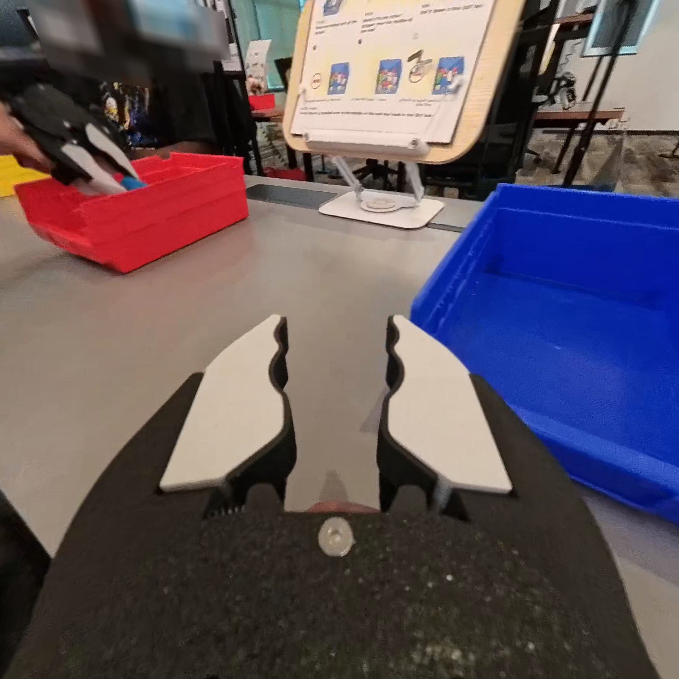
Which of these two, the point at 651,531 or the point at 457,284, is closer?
the point at 651,531

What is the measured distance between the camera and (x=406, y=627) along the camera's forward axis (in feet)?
0.131

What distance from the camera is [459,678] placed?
3.6 centimetres

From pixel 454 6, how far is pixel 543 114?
5.935 feet

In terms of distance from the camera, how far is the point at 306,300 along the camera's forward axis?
13.98 inches

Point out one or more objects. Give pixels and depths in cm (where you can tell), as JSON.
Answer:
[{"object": "empty blue bin", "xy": [569, 330], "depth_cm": 29.2}, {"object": "grey table", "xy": [257, 294], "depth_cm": 37.2}, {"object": "yellow bin", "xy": [15, 176]}, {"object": "red bin", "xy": [158, 227], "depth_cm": 43.6}, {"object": "white stand", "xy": [382, 207], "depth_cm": 56.9}, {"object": "blue cylinder", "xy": [132, 181]}]

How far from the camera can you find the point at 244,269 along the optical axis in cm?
42.3

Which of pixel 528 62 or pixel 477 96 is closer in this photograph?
pixel 477 96

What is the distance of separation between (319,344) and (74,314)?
31.6 centimetres

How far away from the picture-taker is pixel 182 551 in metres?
0.047

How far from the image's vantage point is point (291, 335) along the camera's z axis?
0.308 meters

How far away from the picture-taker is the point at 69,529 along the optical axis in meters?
0.053

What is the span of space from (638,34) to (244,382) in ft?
6.542

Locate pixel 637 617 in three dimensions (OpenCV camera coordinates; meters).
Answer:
(0.146, 0.136, 0.139)

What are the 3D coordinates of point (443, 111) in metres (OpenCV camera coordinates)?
(0.144, -0.314, 0.393)

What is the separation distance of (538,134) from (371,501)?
6.513m

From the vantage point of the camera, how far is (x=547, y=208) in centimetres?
32.7

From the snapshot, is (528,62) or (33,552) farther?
(528,62)
